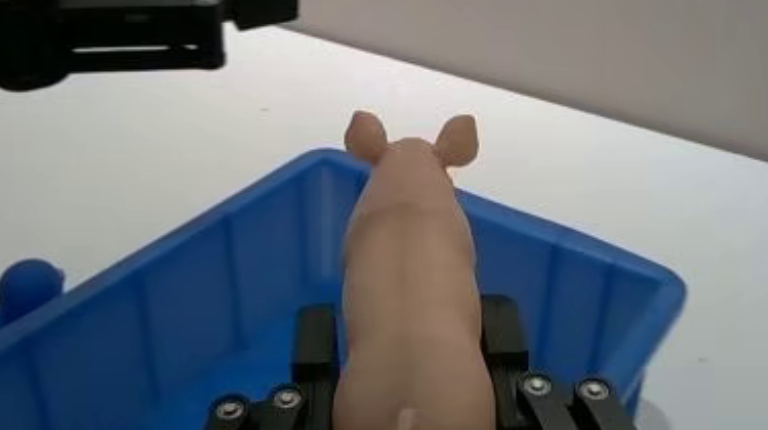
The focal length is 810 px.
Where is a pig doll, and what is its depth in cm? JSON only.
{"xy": [412, 408], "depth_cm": 13.2}
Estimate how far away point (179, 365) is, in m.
0.328
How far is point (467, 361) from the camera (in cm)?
14.1
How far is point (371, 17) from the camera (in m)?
0.675
